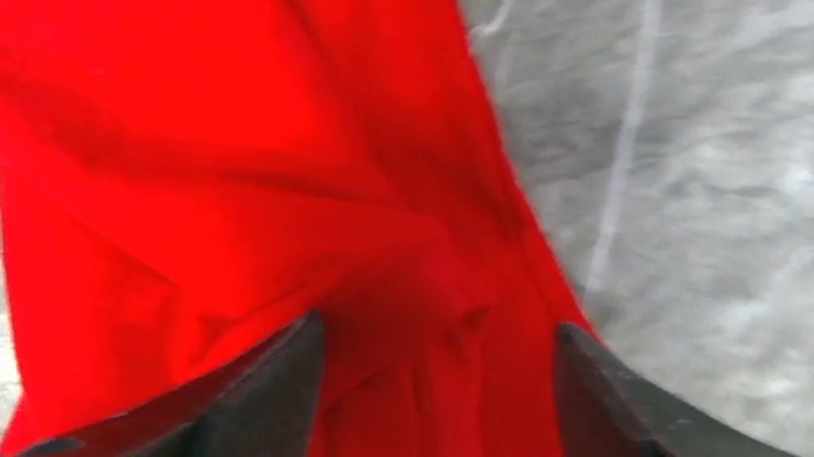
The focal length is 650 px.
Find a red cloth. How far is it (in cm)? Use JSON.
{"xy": [206, 58], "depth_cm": 15.1}
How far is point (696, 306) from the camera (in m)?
0.240
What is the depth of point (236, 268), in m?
0.149
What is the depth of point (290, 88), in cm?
15.6
